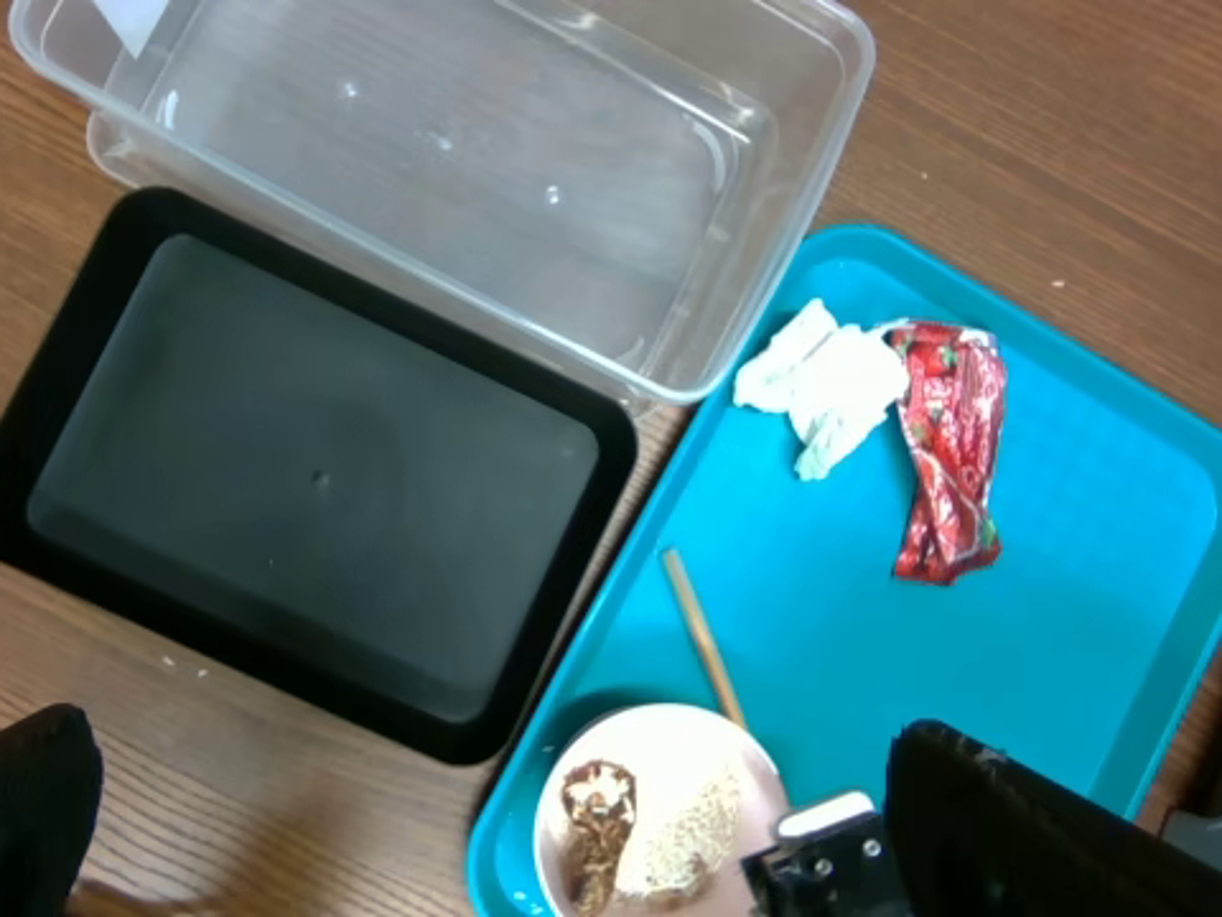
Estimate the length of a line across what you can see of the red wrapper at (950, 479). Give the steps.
True size ≈ 13.0 cm
Edge pixels: (946, 326), (954, 578)
Size in the image = √((954 − 946)² + (578 − 326)²) = 252 px
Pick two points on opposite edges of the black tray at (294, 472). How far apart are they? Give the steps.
True size ≈ 28.1 cm
Edge pixels: (38, 352), (568, 600)
Size in the image = √((568 − 38)² + (600 − 352)²) = 585 px
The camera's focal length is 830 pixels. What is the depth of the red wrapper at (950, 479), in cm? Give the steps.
Distance from the camera = focal length × true size ÷ size in the image = 830 × 13.0 ÷ 252 = 42.8 cm
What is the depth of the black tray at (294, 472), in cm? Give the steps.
Distance from the camera = focal length × true size ÷ size in the image = 830 × 28.1 ÷ 585 = 39.9 cm
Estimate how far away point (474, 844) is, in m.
0.40
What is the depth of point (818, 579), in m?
0.43
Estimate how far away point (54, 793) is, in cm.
8.7
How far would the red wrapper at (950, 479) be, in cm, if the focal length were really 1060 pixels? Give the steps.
Distance from the camera = focal length × true size ÷ size in the image = 1060 × 13.0 ÷ 252 = 54.7 cm
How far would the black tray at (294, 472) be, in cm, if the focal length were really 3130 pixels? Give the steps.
Distance from the camera = focal length × true size ÷ size in the image = 3130 × 28.1 ÷ 585 = 150.3 cm
